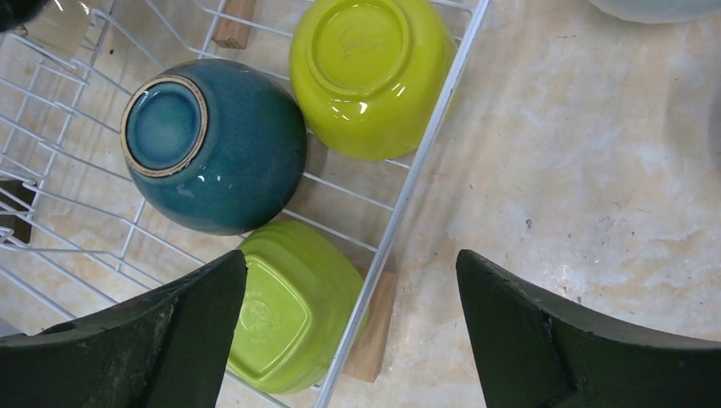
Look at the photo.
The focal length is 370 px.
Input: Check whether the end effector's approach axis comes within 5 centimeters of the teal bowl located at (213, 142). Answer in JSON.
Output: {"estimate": false}
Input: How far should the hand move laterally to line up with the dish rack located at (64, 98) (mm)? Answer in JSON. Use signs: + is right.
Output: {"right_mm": -289}
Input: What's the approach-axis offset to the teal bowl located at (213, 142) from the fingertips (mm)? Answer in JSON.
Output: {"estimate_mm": 80}
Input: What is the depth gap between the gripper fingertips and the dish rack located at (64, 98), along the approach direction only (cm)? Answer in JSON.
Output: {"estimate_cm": 23.4}
